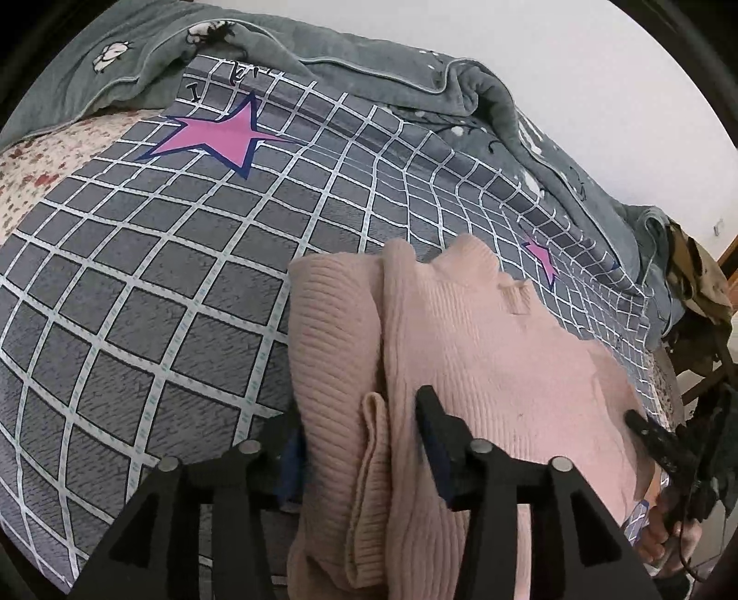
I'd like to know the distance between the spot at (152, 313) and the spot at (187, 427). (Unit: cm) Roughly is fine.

about 6 cm

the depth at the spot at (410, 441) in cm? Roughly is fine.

about 10 cm

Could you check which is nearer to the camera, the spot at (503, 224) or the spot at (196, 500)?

the spot at (196, 500)

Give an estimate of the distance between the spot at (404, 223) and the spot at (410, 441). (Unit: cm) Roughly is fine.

about 21 cm

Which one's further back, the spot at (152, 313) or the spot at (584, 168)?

the spot at (584, 168)

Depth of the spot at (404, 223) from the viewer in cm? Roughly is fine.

about 26 cm

